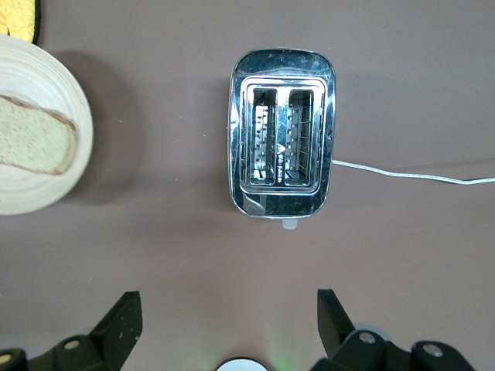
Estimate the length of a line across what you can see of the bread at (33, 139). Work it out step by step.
Real size ≈ 13.0 cm
Edge pixels: (25, 169), (42, 109)
Apparent size = sqrt((42 - 25)^2 + (169 - 109)^2) = 62 px
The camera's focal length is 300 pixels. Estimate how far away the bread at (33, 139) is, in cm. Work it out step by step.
Distance = focal length * real size / apparent size = 300 * 13.0 / 62 = 62.9 cm
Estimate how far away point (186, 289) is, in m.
0.681
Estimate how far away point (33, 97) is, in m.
0.572
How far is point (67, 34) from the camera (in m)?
0.581
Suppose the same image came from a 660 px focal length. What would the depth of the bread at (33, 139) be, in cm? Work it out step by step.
Distance = focal length * real size / apparent size = 660 * 13.0 / 62 = 138.4 cm
